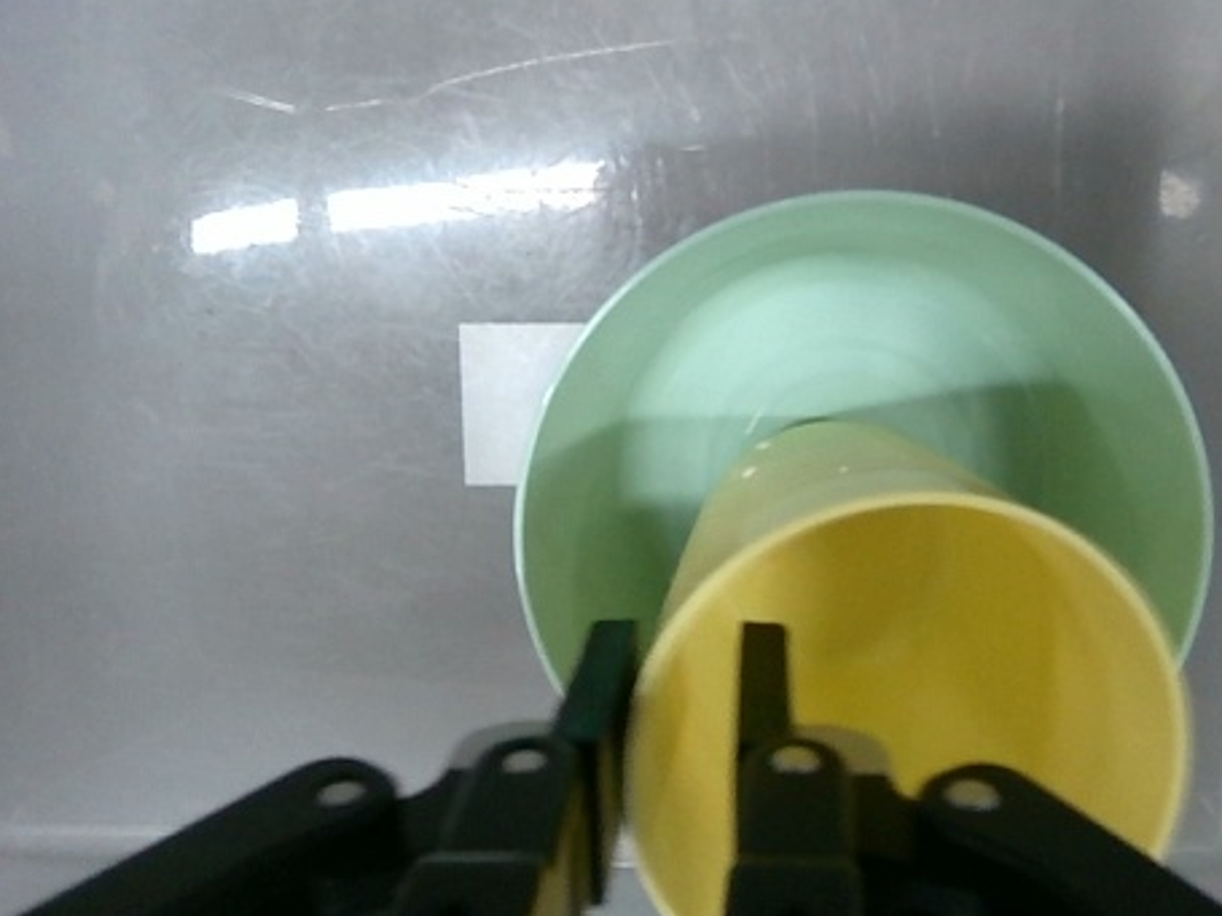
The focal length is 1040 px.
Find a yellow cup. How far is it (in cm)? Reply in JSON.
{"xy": [965, 629], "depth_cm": 19.9}
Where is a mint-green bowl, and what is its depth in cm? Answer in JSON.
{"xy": [922, 318], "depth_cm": 21.9}
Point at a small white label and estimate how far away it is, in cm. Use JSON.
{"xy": [511, 361], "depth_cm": 22.4}
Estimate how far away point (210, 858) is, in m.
0.099
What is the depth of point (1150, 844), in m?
0.135
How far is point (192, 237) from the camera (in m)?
0.221
